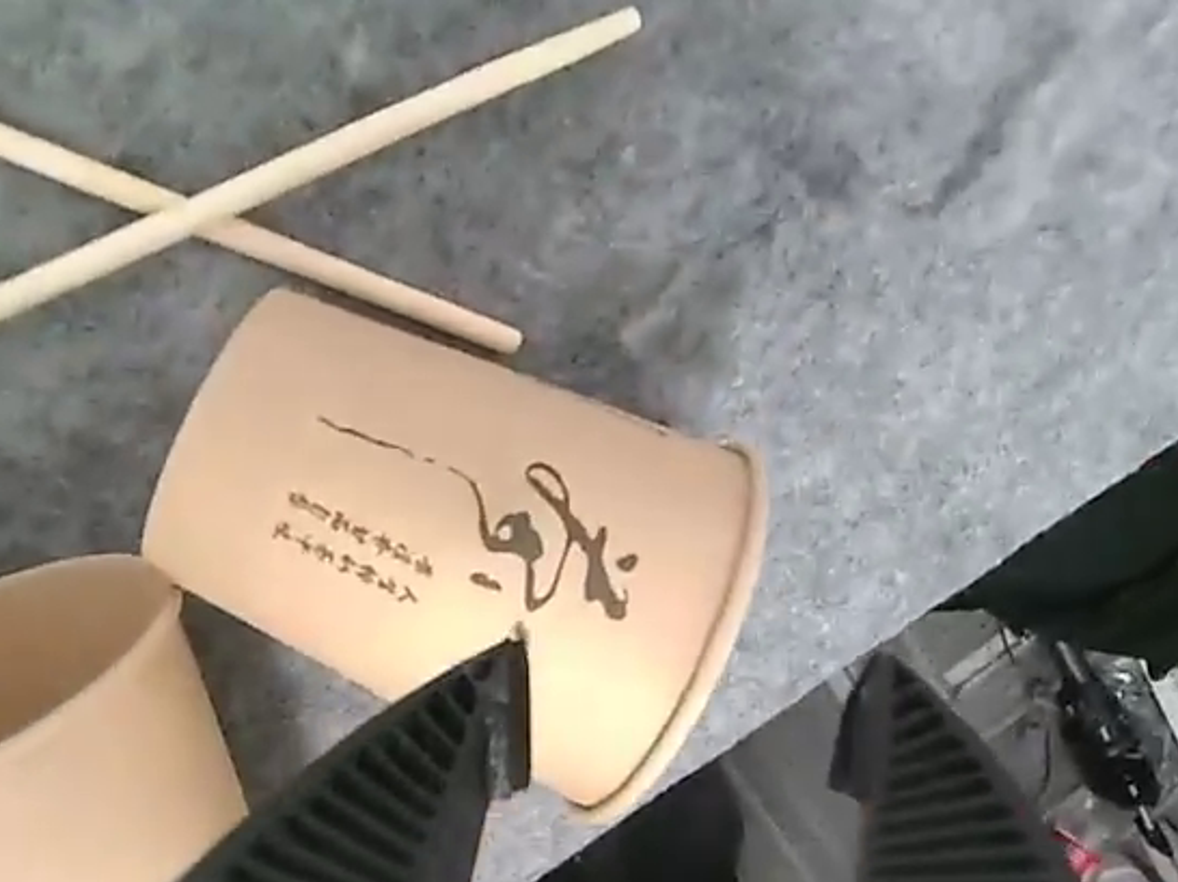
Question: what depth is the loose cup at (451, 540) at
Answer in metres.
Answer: 0.143 metres.

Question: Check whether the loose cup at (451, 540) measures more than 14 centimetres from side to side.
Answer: No.

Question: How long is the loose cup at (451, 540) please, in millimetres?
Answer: 90 millimetres.

